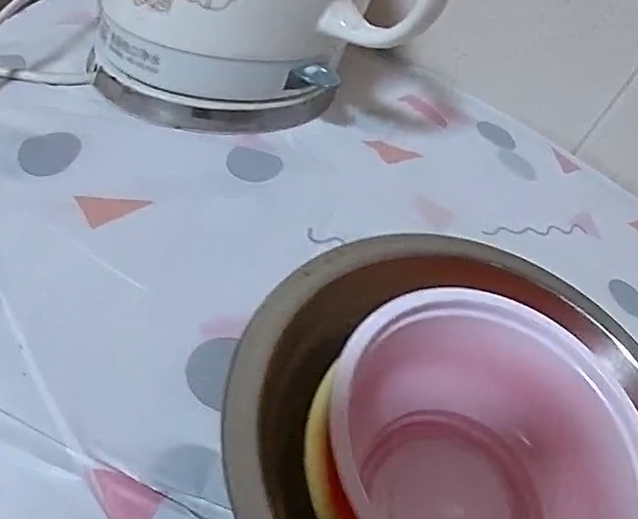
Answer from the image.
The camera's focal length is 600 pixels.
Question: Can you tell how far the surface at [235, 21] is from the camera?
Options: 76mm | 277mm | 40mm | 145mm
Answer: 277mm

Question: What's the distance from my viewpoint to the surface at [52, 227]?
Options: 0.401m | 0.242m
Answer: 0.242m

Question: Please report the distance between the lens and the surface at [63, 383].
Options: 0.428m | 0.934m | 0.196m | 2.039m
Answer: 0.196m

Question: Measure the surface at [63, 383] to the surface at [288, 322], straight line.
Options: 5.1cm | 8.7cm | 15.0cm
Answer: 8.7cm

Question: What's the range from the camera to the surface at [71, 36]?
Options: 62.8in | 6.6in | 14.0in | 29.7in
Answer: 14.0in

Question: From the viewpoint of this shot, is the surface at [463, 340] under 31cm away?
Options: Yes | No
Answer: Yes

